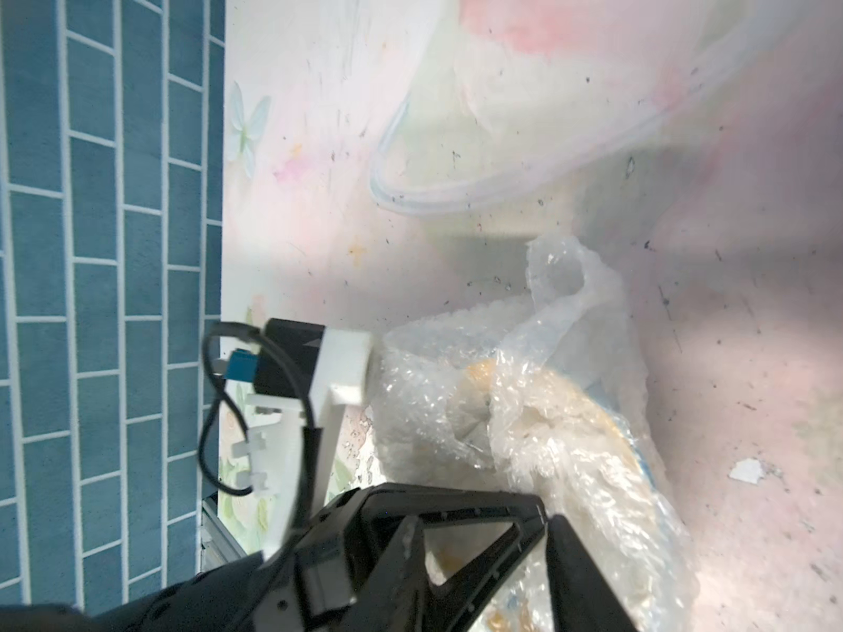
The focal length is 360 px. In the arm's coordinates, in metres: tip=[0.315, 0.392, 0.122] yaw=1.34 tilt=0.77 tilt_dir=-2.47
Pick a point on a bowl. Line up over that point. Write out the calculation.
Bowl: at (566, 422)
Going straight down, the gripper lands at: (601, 426)
Error right in the image ≈ 0.005 m, ignoring height (the point only appears left of the landing spot because of the viewpoint)
Error up in the image ≈ 0.015 m
Image right, in the arm's axes = (cos(yaw), sin(yaw)) = (cos(1.34), sin(1.34)) = (0.229, 0.973)
Image up, in the arm's axes = (-sin(yaw), cos(yaw)) = (-0.973, 0.229)
Move = error right · image right + error up · image up = 0.005 · (0.229, 0.973) + 0.015 · (-0.973, 0.229) = (-0.013, 0.008) m
Goal = tip + move = (0.315, 0.392) + (-0.013, 0.008) = (0.302, 0.400) m
Distance to move = √((-0.013)² + 0.008²) = 0.015 m
Lined up before the move (within 0.02 m)? 0.015 < 0.02, so yes
